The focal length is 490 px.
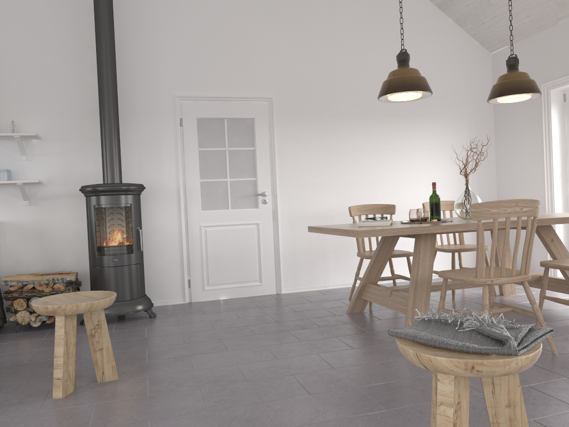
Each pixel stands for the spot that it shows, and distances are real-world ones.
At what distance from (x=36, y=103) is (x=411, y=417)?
419cm

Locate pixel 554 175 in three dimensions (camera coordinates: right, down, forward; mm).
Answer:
(2836, -399, 5170)

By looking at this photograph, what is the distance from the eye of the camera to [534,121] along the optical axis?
17.5 feet

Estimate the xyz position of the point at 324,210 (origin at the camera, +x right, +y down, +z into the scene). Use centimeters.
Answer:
(43, -3, 534)

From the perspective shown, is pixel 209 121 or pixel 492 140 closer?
pixel 209 121

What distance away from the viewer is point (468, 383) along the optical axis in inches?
59.5

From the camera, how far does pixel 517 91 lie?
12.6 feet

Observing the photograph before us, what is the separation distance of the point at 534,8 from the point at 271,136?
2.95 meters

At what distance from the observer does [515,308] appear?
9.97 ft

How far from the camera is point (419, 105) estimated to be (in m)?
5.66

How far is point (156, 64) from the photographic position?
485 centimetres

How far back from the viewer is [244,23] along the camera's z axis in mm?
5089

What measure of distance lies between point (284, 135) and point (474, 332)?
12.6 feet

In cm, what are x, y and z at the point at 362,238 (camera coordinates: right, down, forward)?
(74, 24, 467)

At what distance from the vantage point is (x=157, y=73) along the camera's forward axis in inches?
191

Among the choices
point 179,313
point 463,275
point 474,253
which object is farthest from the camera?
point 474,253

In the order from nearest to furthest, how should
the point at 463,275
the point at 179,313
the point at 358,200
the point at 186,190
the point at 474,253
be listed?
the point at 463,275, the point at 179,313, the point at 186,190, the point at 358,200, the point at 474,253

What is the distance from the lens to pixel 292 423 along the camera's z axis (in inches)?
82.3

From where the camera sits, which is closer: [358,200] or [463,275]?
[463,275]

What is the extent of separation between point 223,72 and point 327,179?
1.56 metres

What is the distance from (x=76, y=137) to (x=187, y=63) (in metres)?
1.30

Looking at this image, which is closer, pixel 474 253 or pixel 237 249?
pixel 237 249

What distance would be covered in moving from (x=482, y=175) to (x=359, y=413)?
14.6 ft
